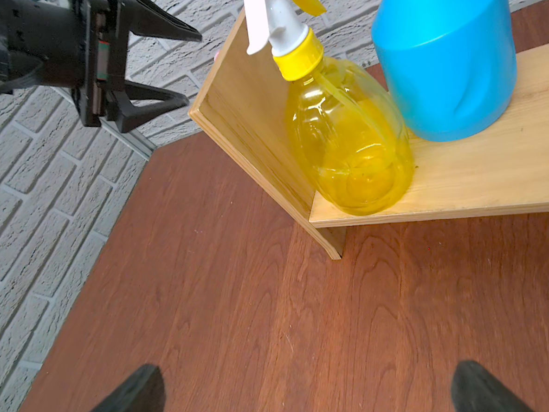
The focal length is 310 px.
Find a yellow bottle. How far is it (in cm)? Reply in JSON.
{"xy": [349, 139], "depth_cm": 22.9}
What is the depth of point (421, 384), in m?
0.266
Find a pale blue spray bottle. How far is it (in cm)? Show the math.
Position in the image: (442, 25)
Edge pixels: (372, 35), (512, 35)
Size in pixels = 512 - 372 = 140 px
Actual size ≈ 9.7 cm
Depth = focal length · actual size / size in pixels = 310 · 9.7 / 140 = 21.5 cm
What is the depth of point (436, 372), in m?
0.265
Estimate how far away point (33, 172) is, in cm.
66.3
